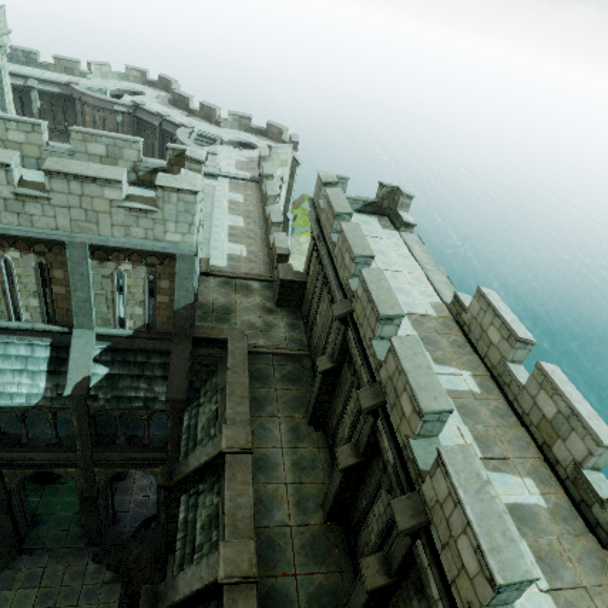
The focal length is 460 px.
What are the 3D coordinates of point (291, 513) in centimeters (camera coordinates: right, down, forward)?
(-33, 584, 1256)

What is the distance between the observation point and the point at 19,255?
48.0ft

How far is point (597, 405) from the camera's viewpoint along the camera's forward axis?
177 feet

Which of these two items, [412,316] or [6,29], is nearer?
[412,316]

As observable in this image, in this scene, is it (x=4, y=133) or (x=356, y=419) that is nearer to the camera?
(x=356, y=419)

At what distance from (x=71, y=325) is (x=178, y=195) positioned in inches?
247

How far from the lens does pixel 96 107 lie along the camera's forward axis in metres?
43.7

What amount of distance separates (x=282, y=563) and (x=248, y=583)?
4.68 feet

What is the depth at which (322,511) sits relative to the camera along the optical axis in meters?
12.8

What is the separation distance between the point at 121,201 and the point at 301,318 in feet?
30.0

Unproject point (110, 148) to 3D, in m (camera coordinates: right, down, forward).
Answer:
(-6.57, -5.29, 16.24)

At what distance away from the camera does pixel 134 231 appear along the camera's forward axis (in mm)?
14409

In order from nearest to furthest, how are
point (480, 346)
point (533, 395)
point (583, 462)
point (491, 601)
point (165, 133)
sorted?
point (491, 601), point (583, 462), point (533, 395), point (480, 346), point (165, 133)

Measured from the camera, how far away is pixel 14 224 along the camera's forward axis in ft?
45.5

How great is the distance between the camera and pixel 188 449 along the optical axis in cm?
1529

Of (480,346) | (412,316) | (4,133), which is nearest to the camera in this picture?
(480,346)

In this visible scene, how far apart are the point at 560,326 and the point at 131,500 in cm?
7468

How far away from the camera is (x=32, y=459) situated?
17783mm

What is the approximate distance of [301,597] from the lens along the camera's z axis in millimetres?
10792

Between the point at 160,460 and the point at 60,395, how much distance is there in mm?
4760

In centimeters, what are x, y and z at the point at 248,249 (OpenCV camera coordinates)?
(-296, -293, 2526)

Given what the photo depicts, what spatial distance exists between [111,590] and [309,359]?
42.6ft

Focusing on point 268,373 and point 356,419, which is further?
point 268,373
